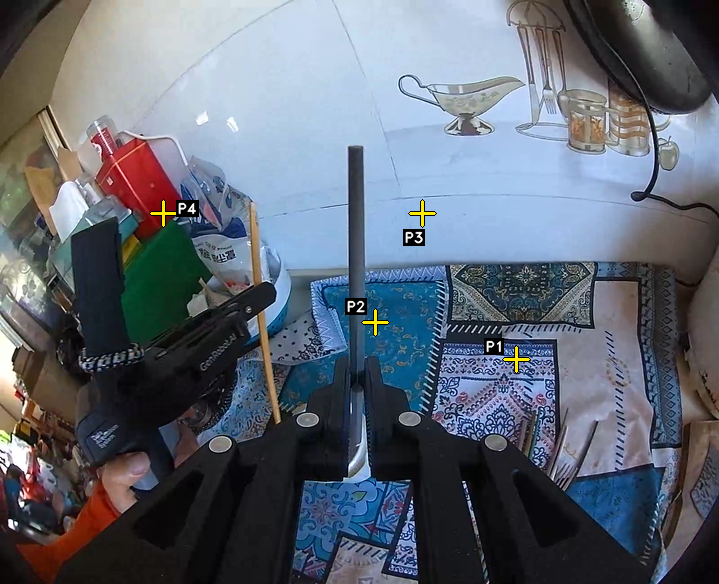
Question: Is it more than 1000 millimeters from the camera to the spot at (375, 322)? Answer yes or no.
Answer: No.

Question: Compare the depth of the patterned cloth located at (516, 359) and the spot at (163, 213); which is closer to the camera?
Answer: I'd say the patterned cloth located at (516, 359).

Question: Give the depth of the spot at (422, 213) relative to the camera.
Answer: Around 352 millimeters.

